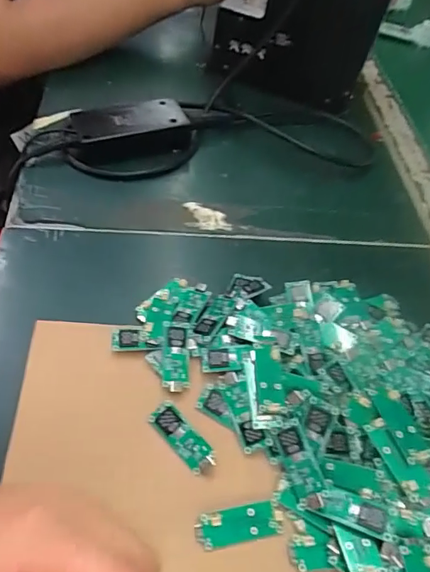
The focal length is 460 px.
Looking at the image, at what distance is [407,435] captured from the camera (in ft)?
0.95

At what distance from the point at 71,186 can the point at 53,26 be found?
24.1cm

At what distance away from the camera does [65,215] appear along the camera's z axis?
40.6cm

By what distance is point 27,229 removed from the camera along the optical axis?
391 mm

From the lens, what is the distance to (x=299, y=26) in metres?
0.51

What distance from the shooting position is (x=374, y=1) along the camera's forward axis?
0.49 metres

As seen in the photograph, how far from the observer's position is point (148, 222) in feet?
1.36

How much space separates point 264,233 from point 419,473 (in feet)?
0.77

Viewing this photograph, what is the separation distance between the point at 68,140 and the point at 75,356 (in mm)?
224

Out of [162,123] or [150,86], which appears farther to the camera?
[150,86]

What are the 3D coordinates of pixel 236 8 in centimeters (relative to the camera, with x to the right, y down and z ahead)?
(2.5, -32.1, 53.1)

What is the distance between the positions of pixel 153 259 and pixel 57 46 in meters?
0.34

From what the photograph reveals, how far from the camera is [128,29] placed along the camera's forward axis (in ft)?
1.87

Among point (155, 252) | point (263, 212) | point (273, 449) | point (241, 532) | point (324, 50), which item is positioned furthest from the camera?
point (324, 50)

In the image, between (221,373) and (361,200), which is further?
(361,200)

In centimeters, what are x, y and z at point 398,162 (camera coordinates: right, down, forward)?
(20.5, -13.9, 52.5)

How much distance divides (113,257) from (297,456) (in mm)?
221

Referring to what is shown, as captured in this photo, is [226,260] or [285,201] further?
[285,201]

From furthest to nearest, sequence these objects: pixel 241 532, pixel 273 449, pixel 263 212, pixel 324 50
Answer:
pixel 324 50
pixel 263 212
pixel 273 449
pixel 241 532

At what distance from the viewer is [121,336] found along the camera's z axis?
33.3cm

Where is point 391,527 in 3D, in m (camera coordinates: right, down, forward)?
(0.099, 0.136, 0.267)

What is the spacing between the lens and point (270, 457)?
0.30m
